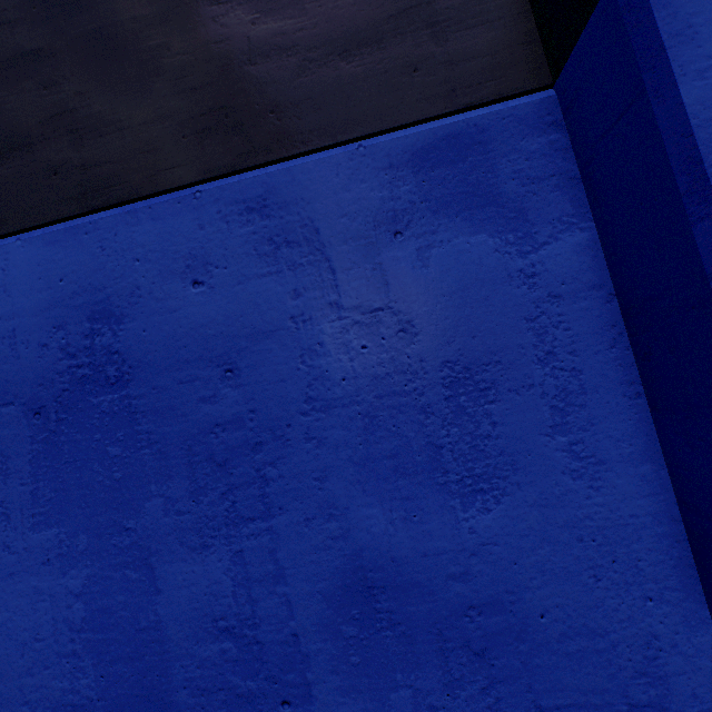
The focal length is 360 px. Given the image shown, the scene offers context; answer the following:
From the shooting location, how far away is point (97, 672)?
1693 millimetres

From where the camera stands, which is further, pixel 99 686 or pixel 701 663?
pixel 99 686

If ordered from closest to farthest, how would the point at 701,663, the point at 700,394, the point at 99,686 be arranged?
1. the point at 700,394
2. the point at 701,663
3. the point at 99,686

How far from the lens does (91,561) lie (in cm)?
174

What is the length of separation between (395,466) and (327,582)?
0.61 meters

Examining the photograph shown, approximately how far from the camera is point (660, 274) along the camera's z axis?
132cm

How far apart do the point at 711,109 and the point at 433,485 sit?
165cm

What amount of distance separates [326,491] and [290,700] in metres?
0.93

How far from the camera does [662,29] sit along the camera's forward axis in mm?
1170

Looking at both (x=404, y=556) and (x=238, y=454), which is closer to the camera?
(x=404, y=556)

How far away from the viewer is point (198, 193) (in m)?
1.85

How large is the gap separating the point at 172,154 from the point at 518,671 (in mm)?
2943

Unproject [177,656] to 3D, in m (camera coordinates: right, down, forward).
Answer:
(-0.83, 1.40, 1.66)

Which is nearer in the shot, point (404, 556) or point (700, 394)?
point (700, 394)

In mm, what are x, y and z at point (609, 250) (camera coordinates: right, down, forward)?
(1116, -463, 1569)

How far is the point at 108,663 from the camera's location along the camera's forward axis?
66.6 inches

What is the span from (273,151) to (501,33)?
4.13 ft

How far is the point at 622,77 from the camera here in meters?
1.30

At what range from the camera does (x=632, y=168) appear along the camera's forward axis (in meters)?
1.34

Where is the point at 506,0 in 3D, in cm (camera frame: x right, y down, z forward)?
(75, -176, 176)

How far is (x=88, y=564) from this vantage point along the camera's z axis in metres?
1.74

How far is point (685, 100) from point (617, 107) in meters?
0.25

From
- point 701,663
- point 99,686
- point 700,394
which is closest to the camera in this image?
point 700,394
